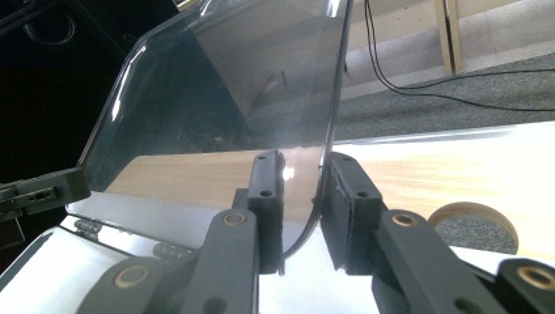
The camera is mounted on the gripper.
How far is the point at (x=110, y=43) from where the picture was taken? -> About 119.5 cm.
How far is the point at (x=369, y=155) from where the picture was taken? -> About 27.2 cm.
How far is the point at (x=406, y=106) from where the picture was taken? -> About 122.5 cm.
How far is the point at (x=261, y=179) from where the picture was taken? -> About 8.4 cm.
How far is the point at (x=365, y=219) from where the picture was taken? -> About 7.5 cm.
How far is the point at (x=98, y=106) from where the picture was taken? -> About 126.3 cm.
